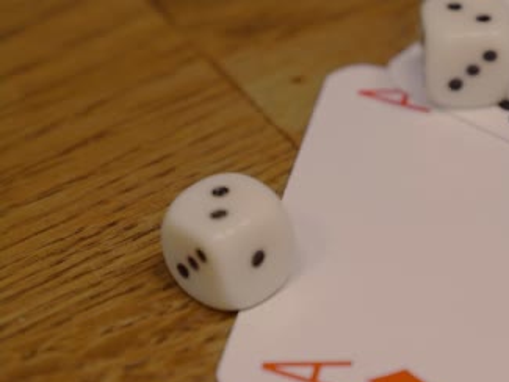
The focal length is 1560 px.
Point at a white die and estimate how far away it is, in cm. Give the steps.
Position in the image: (227, 241)
Edge pixels: (191, 185), (265, 298)
Size in the image = √((265 − 191)² + (298 − 185)²) = 135 px
True size ≈ 2.1 cm
Distance = focal length × true size / size in the image = 1560 × 2.1 / 135 = 24.3 cm
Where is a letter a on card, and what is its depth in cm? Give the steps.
Position in the image: (306, 379)
Edge pixels: (262, 365), (350, 365)
Size in the image = 350 − 262 = 88 px
True size ≈ 1.3 cm
Distance = focal length × true size / size in the image = 1560 × 1.3 / 88 = 23.0 cm
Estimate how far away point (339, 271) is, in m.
0.251
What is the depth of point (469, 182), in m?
0.266
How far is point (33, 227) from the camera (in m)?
0.259
